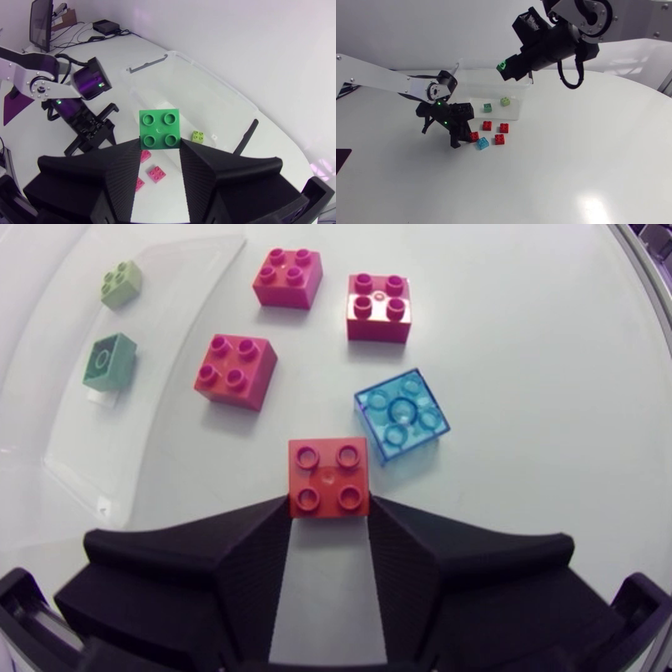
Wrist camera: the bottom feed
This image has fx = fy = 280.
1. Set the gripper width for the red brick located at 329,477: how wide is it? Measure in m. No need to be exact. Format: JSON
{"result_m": 0.03}
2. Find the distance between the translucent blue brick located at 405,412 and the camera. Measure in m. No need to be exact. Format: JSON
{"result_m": 0.11}
